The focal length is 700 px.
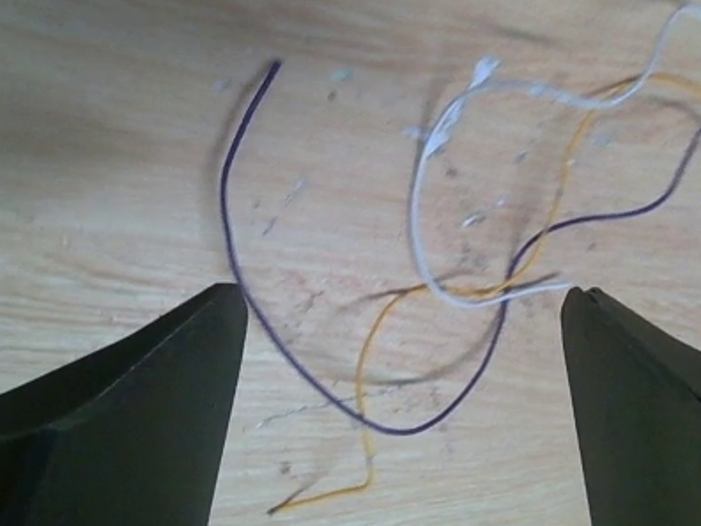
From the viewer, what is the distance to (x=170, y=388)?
0.11 m

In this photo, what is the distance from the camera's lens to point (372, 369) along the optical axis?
9.59 inches

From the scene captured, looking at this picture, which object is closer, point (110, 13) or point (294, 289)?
point (110, 13)

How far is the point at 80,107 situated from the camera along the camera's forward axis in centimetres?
17.7

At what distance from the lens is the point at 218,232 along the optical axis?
203mm

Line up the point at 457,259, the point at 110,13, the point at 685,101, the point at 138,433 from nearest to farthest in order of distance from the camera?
the point at 138,433
the point at 110,13
the point at 457,259
the point at 685,101

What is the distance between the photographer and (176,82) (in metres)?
0.18

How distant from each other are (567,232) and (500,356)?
55 millimetres

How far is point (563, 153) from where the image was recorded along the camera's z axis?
25.0cm

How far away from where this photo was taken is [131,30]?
6.92 inches

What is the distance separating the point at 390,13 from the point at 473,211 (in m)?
0.07

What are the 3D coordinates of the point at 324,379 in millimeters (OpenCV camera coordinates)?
(-8, 39, 236)

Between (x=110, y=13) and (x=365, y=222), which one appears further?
(x=365, y=222)

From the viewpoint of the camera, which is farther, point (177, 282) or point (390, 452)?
point (390, 452)

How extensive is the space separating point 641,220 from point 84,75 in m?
0.22

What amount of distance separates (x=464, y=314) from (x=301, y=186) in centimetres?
8.3

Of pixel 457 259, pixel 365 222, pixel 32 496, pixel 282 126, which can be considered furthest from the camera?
pixel 457 259

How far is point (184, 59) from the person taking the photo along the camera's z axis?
0.18 meters

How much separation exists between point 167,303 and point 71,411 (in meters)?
0.12

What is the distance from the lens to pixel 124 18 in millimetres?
174

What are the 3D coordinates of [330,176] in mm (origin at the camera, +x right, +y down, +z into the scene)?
(-6, -27, 213)

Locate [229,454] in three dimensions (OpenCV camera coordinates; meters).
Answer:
(-0.039, 0.061, 0.229)

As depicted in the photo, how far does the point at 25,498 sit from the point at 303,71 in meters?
0.15
